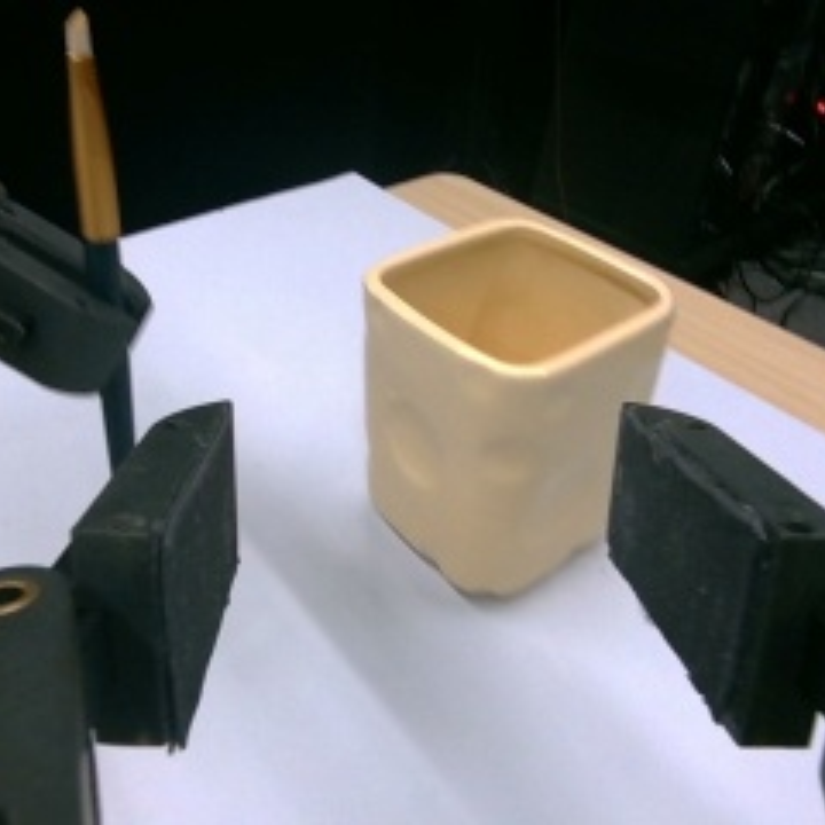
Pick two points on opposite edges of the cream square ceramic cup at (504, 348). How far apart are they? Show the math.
True size ≈ 12.8 cm
Endpoints: (433, 557), (545, 229)
Apparent size = √((545 - 433)² + (557 - 229)²) = 347 px
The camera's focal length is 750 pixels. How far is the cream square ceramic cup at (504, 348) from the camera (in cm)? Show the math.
Distance = focal length · true size / apparent size = 750 · 12.8 / 347 = 27.7 cm
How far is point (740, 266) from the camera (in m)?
1.704
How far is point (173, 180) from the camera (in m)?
1.120
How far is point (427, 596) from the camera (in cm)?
28.5
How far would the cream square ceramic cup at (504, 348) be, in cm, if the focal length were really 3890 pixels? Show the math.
Distance = focal length · true size / apparent size = 3890 · 12.8 / 347 = 143.5 cm
